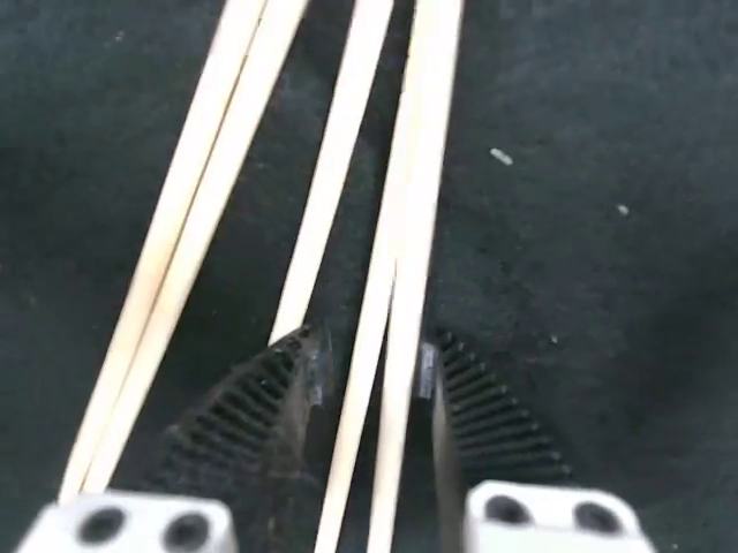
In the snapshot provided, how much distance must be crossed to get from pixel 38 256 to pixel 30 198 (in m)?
0.01

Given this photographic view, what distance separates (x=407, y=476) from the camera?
5.71 inches

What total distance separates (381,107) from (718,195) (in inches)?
2.84

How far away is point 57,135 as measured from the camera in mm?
111

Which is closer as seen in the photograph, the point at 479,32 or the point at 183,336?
the point at 479,32

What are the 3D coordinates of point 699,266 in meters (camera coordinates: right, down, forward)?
(0.074, -0.001, 0.115)

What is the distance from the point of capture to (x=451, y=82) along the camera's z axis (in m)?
0.10

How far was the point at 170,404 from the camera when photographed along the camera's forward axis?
0.14 meters

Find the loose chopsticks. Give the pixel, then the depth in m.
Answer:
(408, 233), 0.117 m

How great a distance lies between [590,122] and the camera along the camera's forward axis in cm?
10.5

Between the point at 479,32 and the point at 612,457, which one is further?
the point at 612,457

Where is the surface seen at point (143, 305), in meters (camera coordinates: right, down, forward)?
(-0.053, 0.008, 0.126)

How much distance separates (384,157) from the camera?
0.11 meters

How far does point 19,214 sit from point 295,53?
73 mm

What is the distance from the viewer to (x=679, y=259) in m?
0.12

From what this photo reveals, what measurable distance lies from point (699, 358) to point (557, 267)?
0.140ft

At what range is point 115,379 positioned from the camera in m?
0.14
